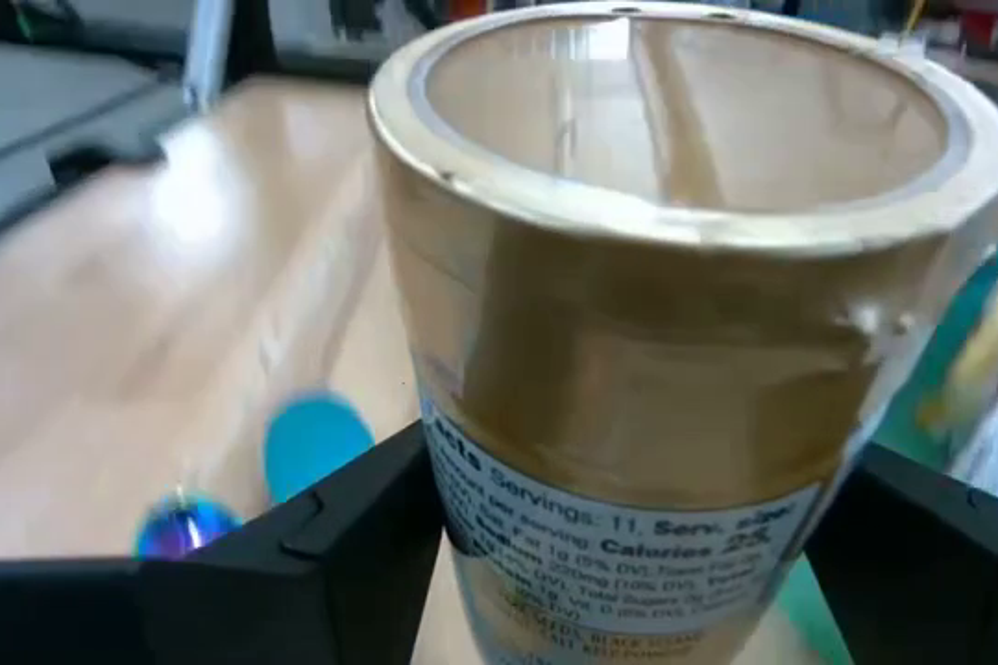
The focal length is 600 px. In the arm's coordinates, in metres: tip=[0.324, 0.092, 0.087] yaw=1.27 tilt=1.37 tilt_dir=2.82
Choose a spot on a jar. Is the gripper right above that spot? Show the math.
Jar: at (673, 314)
Where the gripper would land: (614, 436)
Gap right in the image ≈ -0.006 m, after correcting for the viewing angle (in raw pixels, the point is right of the landing spot)
Gap up in the image ≈ -0.045 m, after correcting for the viewing angle (in raw pixels, the point is above the landing spot)
Image right, in the arm's axes = (cos(yaw), sin(yaw)) = (cos(1.27), sin(1.27)) = (0.296, 0.955)
Image up, in the arm's axes = (-sin(yaw), cos(yaw)) = (-0.955, 0.296)
Move = gap right * image right + gap up * image up = -0.006 * (0.296, 0.955) + (-0.045) * (-0.955, 0.296) = (0.041, -0.019) m
Target = tip + move = (0.324, 0.092) + (0.041, -0.019) = (0.365, 0.073) m
Length of the move = sqrt(0.041^2 + (-0.019)^2) = 0.045 m
Lined up (within 0.02 m)? 0.045 >= 0.02, so no
